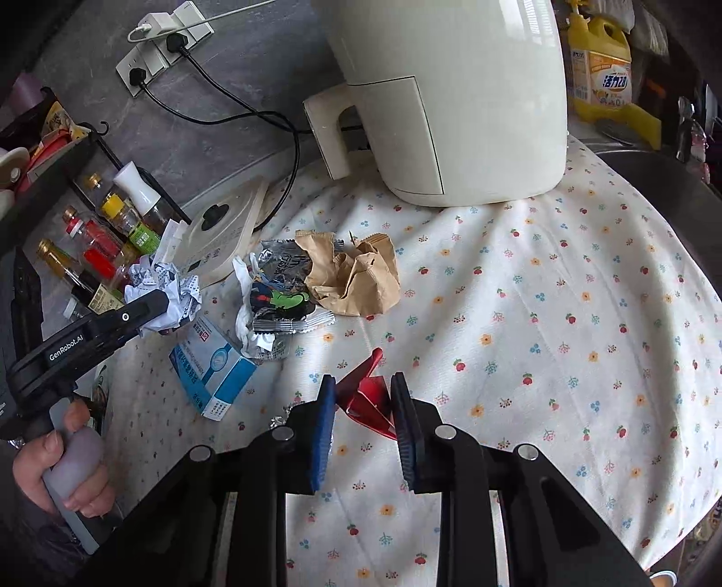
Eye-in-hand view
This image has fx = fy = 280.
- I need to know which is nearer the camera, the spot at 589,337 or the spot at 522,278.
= spot at 589,337
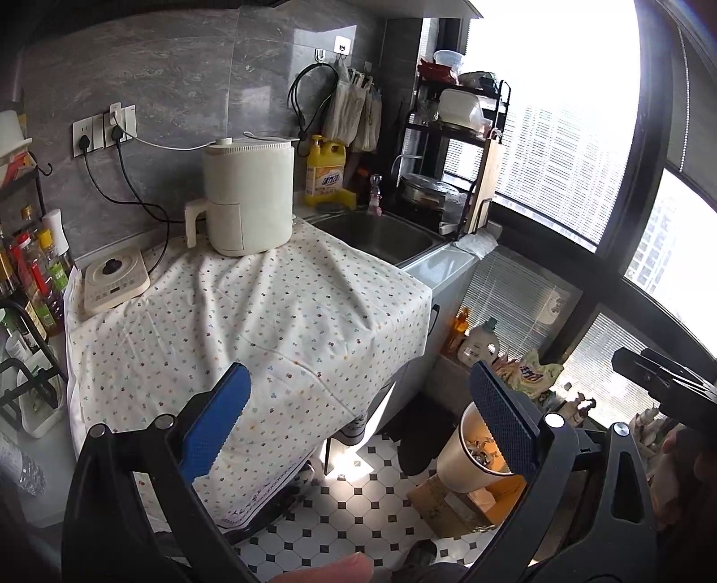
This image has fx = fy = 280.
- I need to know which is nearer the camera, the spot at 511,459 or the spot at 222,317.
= spot at 511,459
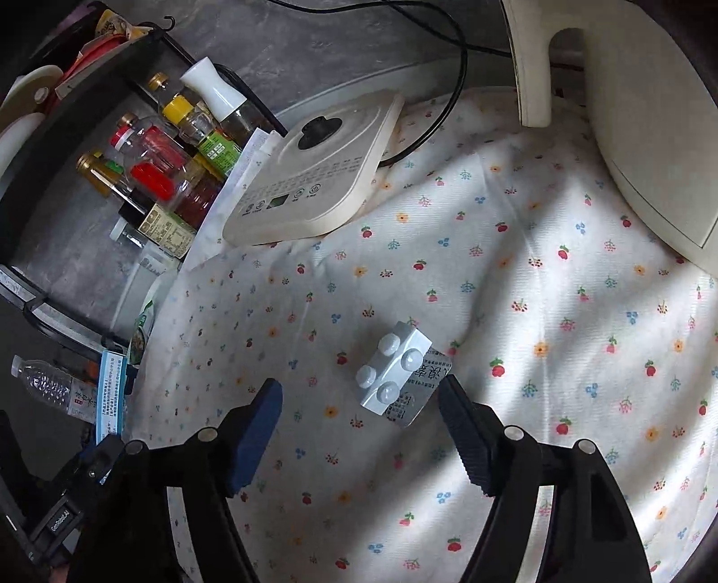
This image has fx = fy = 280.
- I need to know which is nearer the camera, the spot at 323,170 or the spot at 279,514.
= spot at 279,514
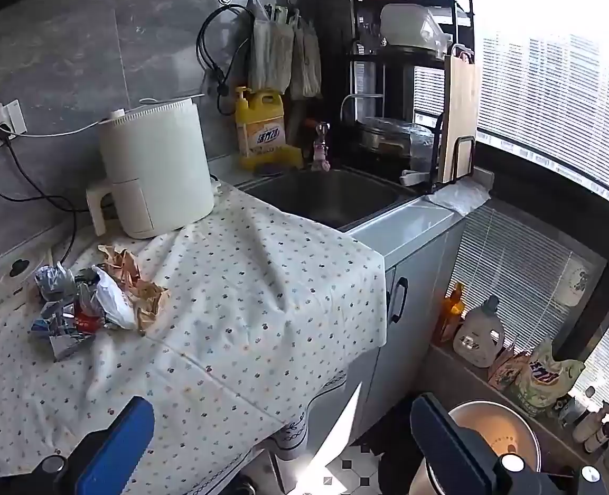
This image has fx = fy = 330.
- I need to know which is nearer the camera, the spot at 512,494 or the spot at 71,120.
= spot at 512,494
